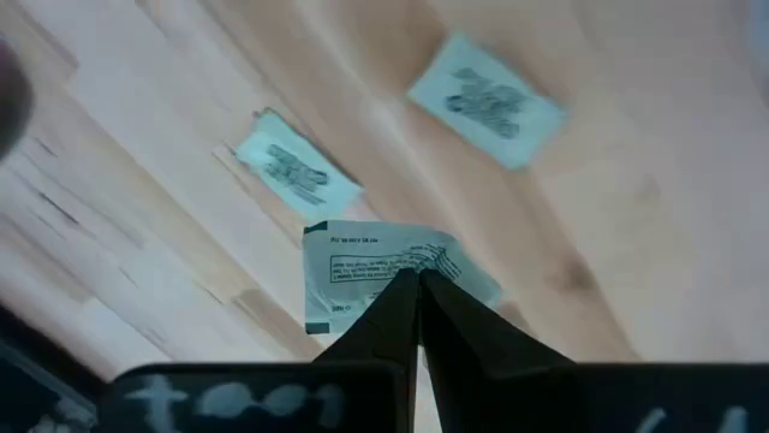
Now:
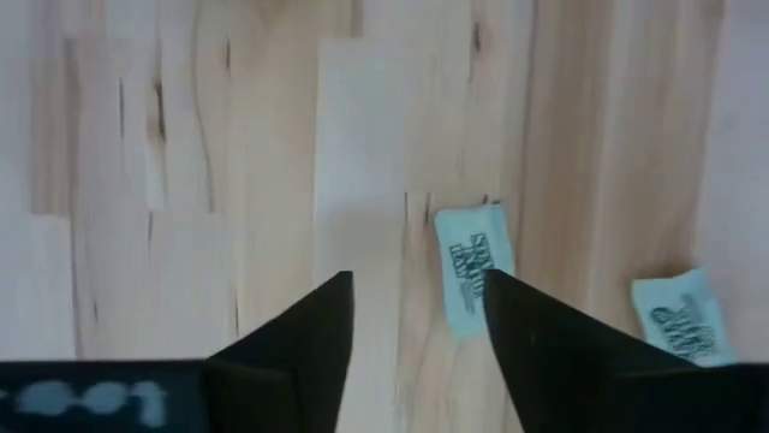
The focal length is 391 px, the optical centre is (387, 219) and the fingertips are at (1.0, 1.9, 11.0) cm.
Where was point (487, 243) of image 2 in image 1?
[283, 148]
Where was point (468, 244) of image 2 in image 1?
[270, 158]
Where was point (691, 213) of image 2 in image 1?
out of view
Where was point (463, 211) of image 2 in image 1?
[250, 137]
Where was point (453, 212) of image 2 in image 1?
[246, 142]
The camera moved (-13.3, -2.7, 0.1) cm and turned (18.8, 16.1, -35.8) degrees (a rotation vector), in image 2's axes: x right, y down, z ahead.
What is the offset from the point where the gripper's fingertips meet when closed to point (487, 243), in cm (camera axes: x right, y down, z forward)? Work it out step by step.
Same point in image 1: (283, 148)
Lens distortion: small
With the camera's turn undone = (283, 148) rotated by (-18.8, -16.1, 35.8) degrees = (194, 183)
Shift in x = 194 − 487 = -293 px
Pixels from centre = 194 − 387 = -193 px
Depth = (focal length × move right − pixels from centre × move ahead) ÷ shift = (391 × (-13.3) − (-193) × 0.1) ÷ (-293) = (-5200.3 − (-19.3)) ÷ (-293) = -5181 ÷ (-293) = 17.7 cm
Right of the camera = (x − centre x) × depth ÷ focal length = (487 − 387) × 17.7 ÷ 391 = 4.5 cm
Down from the camera = (y − centre y) × depth ÷ focal length = (243 − 219) × 17.7 ÷ 391 = 1.1 cm
From the fingertips = (right, down, depth) − fingertips = (4.5, 1.1, 17.7) − (1.0, 1.9, 11.0) = (3.5, -0.8, 6.7) cm
If I closed now, would that point be between the fingertips? no
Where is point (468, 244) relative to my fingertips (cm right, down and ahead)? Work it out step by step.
Same point in image 1: (270, 158)
Lens distortion: small
With the camera's turn undone = (270, 158) rotated by (-18.8, -16.1, 35.8) degrees = (174, 182)
Shift in x = 174 − 468 = -294 px
Pixels from centre = 174 − 387 = -213 px
Depth = (focal length × move right − pixels from centre × move ahead) ÷ shift = (391 × (-13.3) − (-213) × 0.1) ÷ (-294) = (-5200.3 − (-21.3)) ÷ (-294) = -5179 ÷ (-294) = 17.6 cm
Right of the camera = (x − centre x) × depth ÷ focal length = (468 − 387) × 17.6 ÷ 391 = 3.6 cm
Down from the camera = (y − centre y) × depth ÷ focal length = (244 − 219) × 17.6 ÷ 391 = 1.1 cm
From the fingertips = (right, down, depth) − fingertips = (3.6, 1.1, 17.6) − (1.0, 1.9, 11.0) = (2.6, -0.8, 6.6) cm
If I closed now, would that point be between the fingertips? no
